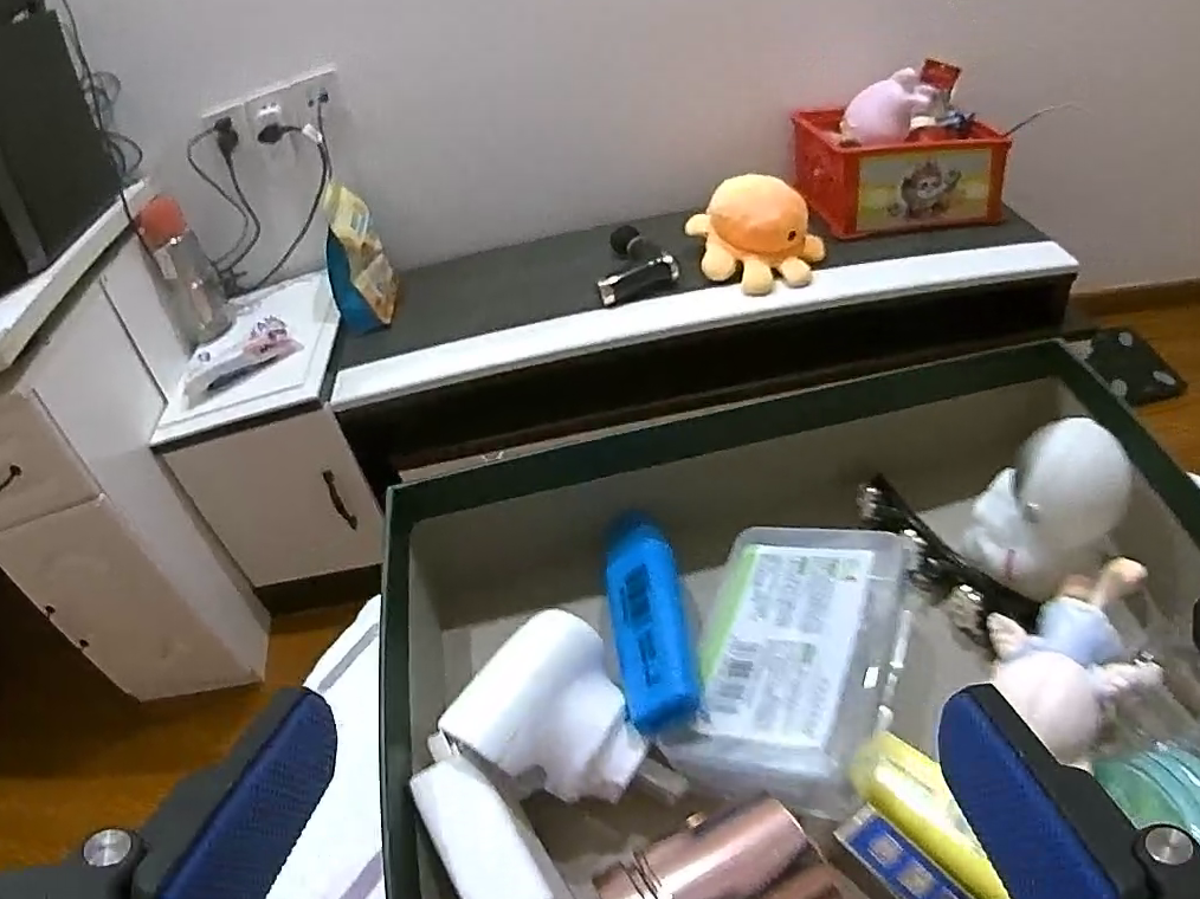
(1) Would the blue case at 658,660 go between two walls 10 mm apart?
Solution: no
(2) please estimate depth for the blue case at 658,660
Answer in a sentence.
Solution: The blue case at 658,660 is at a depth of 206 mm.
